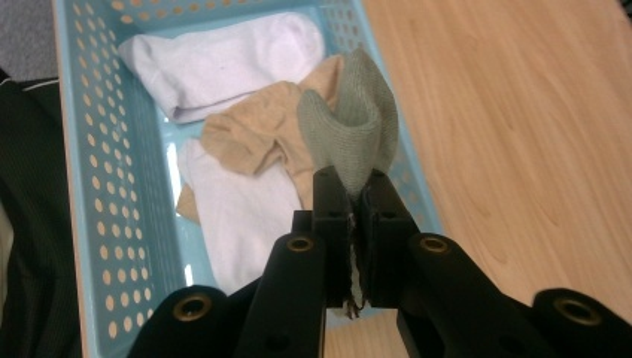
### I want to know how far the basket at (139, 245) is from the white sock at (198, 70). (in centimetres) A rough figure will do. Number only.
16

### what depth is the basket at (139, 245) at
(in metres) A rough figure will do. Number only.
0.24

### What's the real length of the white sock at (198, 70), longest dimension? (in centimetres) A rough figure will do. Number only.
16

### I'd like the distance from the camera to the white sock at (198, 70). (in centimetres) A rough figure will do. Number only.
29

